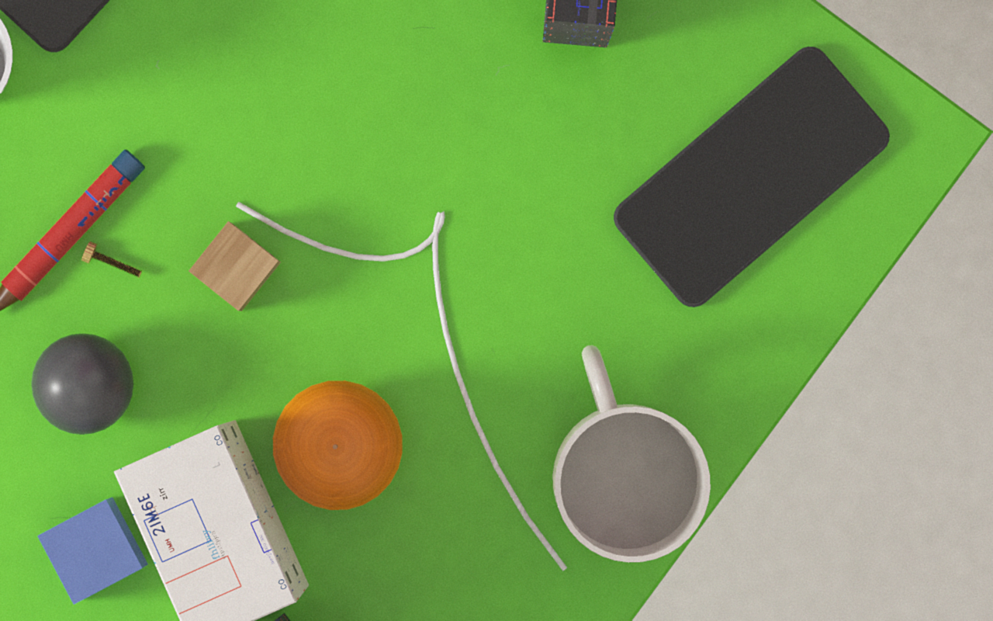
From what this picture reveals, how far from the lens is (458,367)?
2.60 meters

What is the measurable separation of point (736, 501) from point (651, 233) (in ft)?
2.61

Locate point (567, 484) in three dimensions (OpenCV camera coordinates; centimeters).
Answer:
(4.0, 9.8, 259.3)

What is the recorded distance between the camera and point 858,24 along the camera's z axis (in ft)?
11.02

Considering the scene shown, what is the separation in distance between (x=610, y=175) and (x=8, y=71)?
1.138 ft

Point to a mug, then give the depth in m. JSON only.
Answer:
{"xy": [629, 477], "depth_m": 2.593}

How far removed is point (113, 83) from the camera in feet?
8.53

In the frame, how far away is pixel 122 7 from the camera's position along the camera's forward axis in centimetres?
259.9

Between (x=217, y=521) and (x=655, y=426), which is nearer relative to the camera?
(x=217, y=521)

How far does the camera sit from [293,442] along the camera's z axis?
2537mm

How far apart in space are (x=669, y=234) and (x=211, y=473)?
0.32 metres

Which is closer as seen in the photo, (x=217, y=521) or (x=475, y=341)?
(x=217, y=521)

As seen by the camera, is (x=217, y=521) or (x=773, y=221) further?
(x=773, y=221)

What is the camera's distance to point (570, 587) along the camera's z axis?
2.60 meters

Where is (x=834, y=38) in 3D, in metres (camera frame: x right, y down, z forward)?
(0.191, -0.154, 2.599)

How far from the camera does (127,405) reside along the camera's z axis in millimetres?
2565

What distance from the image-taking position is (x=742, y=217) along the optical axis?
2.59 m

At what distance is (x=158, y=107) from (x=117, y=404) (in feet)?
0.57
